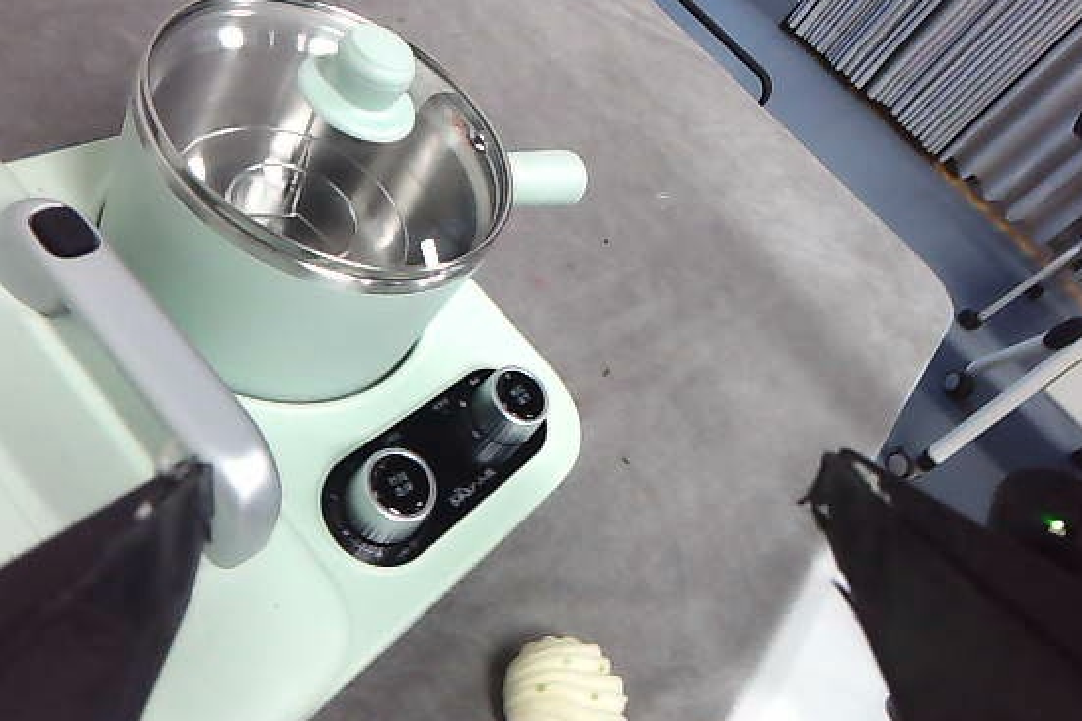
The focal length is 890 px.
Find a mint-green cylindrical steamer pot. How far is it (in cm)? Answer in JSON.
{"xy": [287, 153], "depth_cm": 41.7}
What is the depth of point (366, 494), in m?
0.353
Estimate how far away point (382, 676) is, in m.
0.388
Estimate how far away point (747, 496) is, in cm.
57.3
